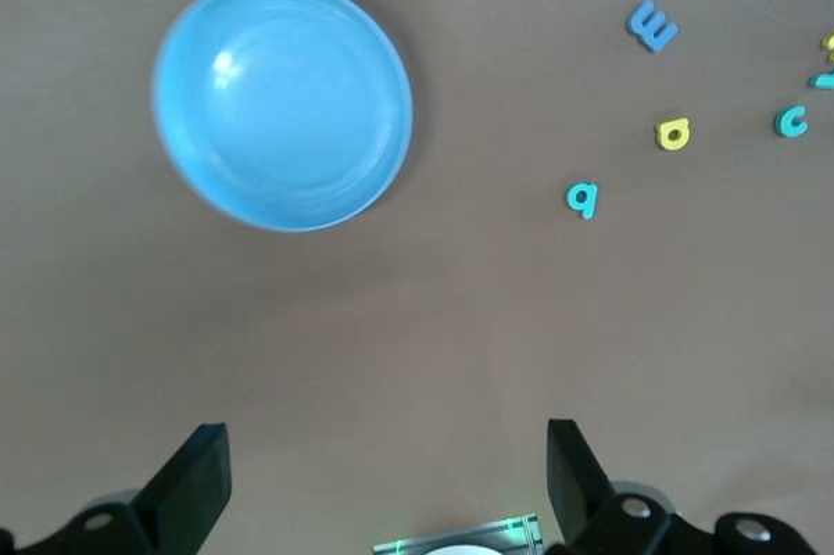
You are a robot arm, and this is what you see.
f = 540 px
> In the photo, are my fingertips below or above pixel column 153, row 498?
above
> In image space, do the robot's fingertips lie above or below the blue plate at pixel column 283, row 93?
below
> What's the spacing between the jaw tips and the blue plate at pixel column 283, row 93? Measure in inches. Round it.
13in
